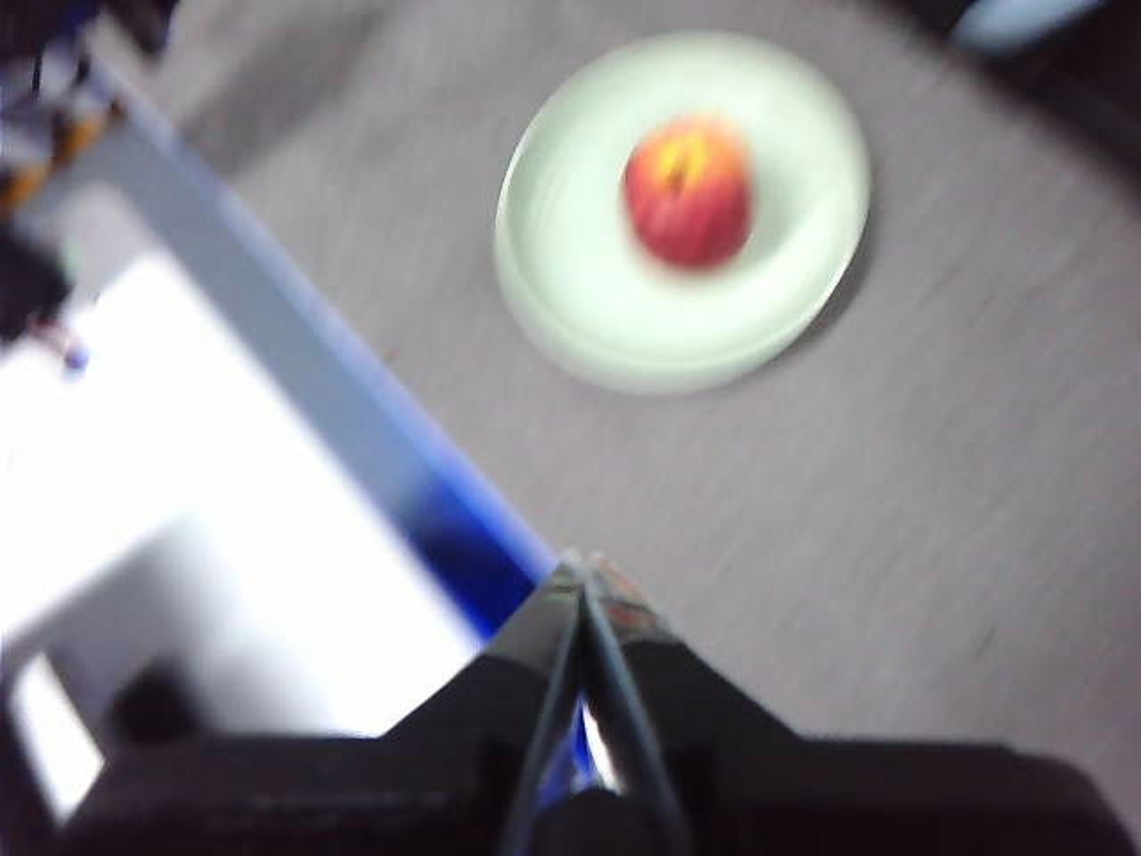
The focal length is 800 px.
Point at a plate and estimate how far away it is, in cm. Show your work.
Pixel: (589, 288)
Opposite edges: (523, 134), (834, 290)
Span in the image = √((834 − 523)² + (290 − 134)²) = 348 px
True span ≈ 20.1 cm
Depth = focal length × true span / span in the image = 800 × 20.1 / 348 = 46.2 cm
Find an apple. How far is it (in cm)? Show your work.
Pixel: (687, 189)
Opposite edges: (681, 118), (691, 270)
Span in the image = √((691 − 681)² + (270 − 118)²) = 152 px
True span ≈ 7.6 cm
Depth = focal length × true span / span in the image = 800 × 7.6 / 152 = 40.0 cm
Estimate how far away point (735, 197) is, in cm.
39.8
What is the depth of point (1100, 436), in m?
0.401
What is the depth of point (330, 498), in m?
0.447
